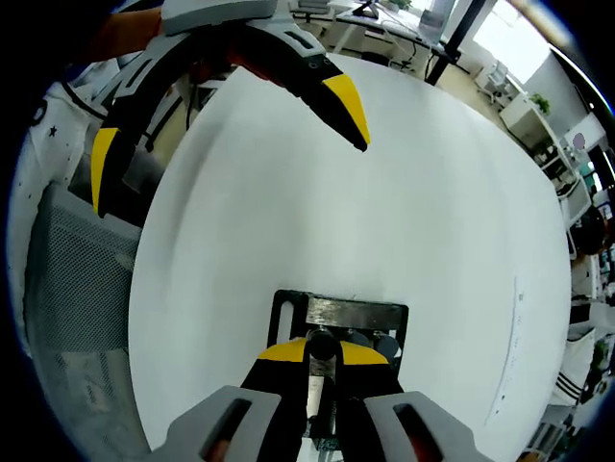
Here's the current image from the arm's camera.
The dark rubber stopper @ <323, 343> lies at a distance from the vise @ <340, 315> of about 37 millimetres.
Pixel <470, 230> lies at a distance from the grey stopper @ <385, 345> of about 225 millimetres.
Pixel <176, 136> lies at a distance from pixel <285, 307> of about 1484 millimetres.
Pixel <416, 367> lies at a distance from pixel <329, 378> of about 112 millimetres.
Pixel <225, 107> lies at a distance from pixel <451, 253> of about 386 millimetres.
From the camera, the vise @ <340, 315> is more distant than the grey stopper @ <385, 345> by 21 millimetres.
